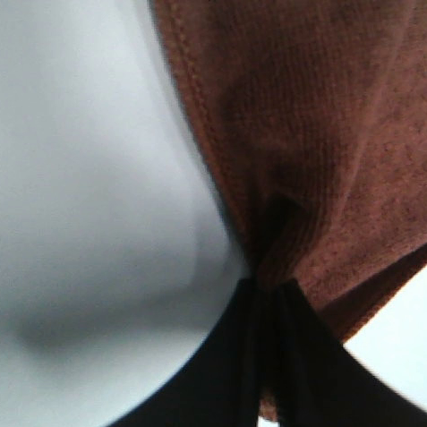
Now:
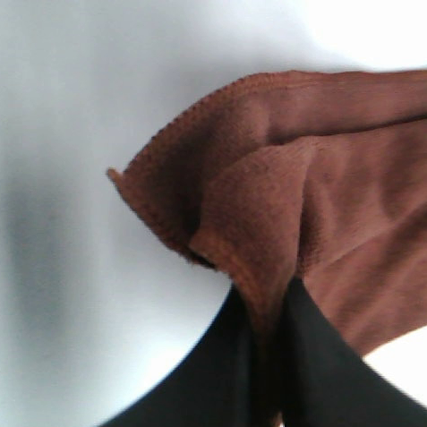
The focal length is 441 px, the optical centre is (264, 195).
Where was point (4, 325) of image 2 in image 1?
out of view
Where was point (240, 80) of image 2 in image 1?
out of view
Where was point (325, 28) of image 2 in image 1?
out of view
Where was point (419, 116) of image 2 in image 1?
out of view
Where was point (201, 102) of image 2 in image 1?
out of view
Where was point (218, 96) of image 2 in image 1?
out of view
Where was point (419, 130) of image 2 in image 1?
out of view
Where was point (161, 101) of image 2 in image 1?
out of view
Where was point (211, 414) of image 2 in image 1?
on the gripper
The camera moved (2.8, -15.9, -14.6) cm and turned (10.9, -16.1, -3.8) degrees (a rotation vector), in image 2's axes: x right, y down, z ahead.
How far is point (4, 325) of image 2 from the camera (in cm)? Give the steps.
Same point in image 1: out of view, so can't triangulate
Depth ≈ 18.4 cm
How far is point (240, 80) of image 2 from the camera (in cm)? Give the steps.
Same point in image 1: out of view, so can't triangulate
Depth ≈ 18.9 cm
